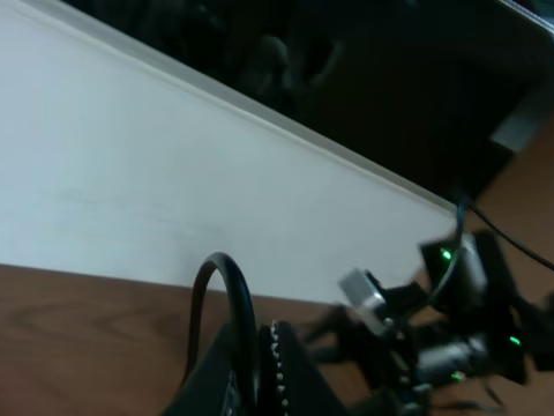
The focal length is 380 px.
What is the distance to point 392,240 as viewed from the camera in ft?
3.284

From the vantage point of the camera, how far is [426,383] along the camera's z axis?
0.316 m

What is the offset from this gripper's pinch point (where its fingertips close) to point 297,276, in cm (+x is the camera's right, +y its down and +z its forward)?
(5.3, 13.0, 80.4)

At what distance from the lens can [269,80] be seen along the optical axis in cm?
74.4

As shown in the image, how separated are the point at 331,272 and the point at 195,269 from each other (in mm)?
372

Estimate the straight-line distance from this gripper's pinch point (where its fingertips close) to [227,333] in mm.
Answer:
15

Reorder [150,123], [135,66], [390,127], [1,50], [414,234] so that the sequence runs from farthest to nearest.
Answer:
[414,234], [390,127], [150,123], [135,66], [1,50]

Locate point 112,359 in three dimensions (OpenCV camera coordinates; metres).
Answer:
(-0.234, 0.216, 0.519)

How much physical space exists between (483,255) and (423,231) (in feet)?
2.405

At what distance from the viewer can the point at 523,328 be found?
31.1 cm

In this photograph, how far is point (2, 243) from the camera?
0.526 metres

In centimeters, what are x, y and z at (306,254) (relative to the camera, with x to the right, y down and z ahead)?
(6.6, 10.7, 86.8)

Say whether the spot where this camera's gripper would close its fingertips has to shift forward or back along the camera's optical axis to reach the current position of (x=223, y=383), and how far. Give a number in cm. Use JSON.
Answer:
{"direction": "back", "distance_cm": 3.2}

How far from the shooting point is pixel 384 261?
103.9 centimetres

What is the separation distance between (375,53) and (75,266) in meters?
0.732

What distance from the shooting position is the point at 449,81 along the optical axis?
93.0 cm

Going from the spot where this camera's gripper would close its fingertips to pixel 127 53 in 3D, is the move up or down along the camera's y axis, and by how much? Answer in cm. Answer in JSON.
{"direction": "up", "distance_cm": 22.9}

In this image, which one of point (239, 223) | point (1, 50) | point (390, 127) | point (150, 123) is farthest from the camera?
point (390, 127)

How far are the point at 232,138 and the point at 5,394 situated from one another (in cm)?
44.7

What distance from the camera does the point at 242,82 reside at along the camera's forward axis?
0.720 meters

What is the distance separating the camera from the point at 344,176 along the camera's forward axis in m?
0.772

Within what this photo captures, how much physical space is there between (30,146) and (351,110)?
2.091ft

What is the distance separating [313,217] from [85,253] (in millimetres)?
444

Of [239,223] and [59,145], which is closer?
[59,145]

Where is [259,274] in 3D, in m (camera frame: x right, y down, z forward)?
(-0.041, 0.147, 0.831)

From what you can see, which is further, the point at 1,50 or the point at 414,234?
the point at 414,234
